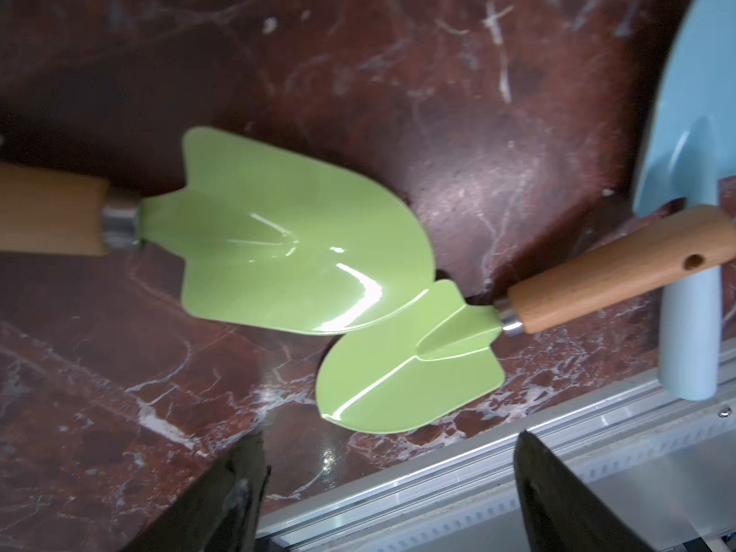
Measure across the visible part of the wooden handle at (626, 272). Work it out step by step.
True size ≈ 2.2 cm
Endpoints: (615, 241), (635, 295)
Size in the image = √((635 − 615)² + (295 − 241)²) = 58 px
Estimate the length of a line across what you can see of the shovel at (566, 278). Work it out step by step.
True size ≈ 19.0 cm
Endpoints: (320, 414), (701, 205)
Size in the image = √((701 − 320)² + (414 − 205)²) = 435 px
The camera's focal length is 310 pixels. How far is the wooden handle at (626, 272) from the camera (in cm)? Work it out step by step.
Depth = focal length × true size ÷ size in the image = 310 × 2.2 ÷ 58 = 11.8 cm
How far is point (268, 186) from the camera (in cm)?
10.4
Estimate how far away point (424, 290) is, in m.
0.136
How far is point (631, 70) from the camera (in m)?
0.108
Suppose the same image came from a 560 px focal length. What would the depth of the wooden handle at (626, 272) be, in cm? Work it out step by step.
Depth = focal length × true size ÷ size in the image = 560 × 2.2 ÷ 58 = 21.2 cm
